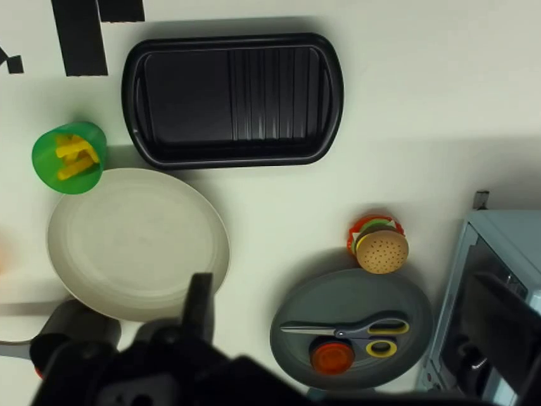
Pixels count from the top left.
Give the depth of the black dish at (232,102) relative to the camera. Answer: 22 inches.
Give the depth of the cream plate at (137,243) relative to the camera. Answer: 26 inches.
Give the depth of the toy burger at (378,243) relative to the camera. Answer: 24 inches.
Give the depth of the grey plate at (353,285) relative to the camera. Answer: 27 inches.
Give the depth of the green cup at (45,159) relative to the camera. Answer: 21 inches.
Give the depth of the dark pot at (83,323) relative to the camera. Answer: 26 inches.
